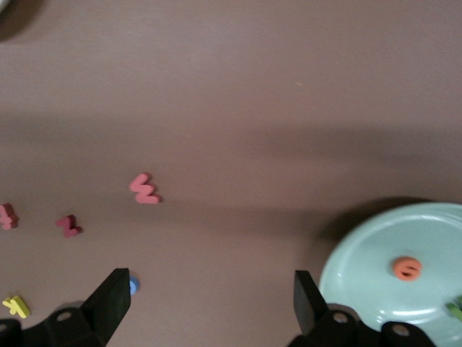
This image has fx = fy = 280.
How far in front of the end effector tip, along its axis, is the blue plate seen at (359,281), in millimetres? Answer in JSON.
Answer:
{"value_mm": 130}
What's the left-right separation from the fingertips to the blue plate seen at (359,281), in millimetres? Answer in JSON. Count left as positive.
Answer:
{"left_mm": -151}
